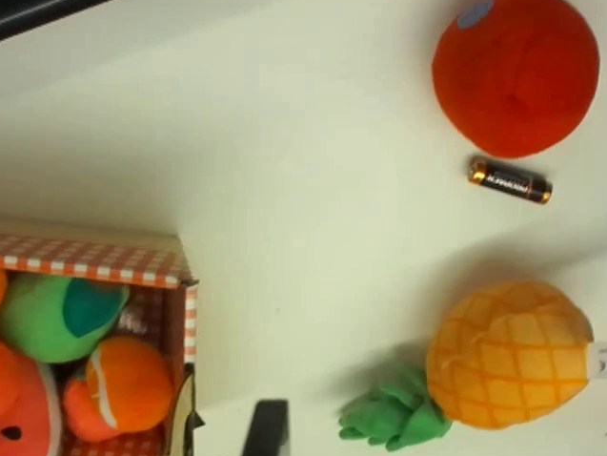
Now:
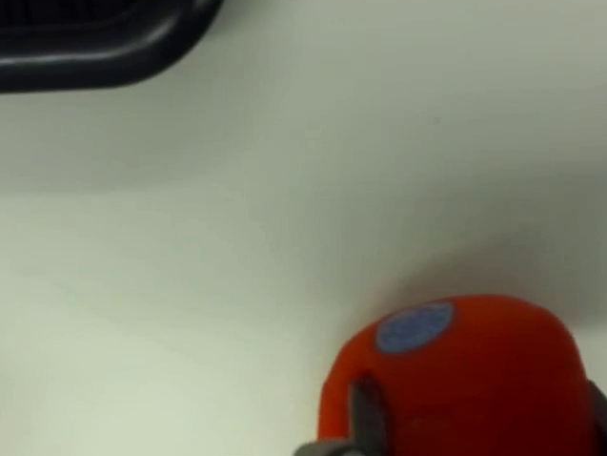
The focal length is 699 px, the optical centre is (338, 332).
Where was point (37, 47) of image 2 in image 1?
out of view
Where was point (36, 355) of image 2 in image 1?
[266, 99]
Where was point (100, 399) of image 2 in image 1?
[306, 114]
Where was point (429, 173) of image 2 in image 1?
out of view
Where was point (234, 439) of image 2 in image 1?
[384, 115]
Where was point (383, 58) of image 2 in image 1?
out of view
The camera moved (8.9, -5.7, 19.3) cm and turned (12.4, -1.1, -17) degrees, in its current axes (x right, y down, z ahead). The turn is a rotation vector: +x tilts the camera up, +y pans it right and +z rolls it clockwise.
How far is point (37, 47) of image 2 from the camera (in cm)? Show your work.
Match in image 1: out of view, so can't triangulate
Estimated depth ≈ 16.5 cm
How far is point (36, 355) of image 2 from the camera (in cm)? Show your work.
Match in image 1: (266, 99)
Lens distortion: small
Without the rotation = (266, 99) rotated by (-12.4, 1.1, 17) degrees = (329, 248)
Disparity in x = 329 − 36 = 293 px
Pixels from centre = 329 − 338 = -9 px
Depth = (focal length × move right − pixels from centre × move ahead) ÷ disparity = (699 × 8.9 − (-9) × 19.3) ÷ 293 = (6221.1 − (-173.7)) ÷ 293 = 6394.8 ÷ 293 = 21.8 cm
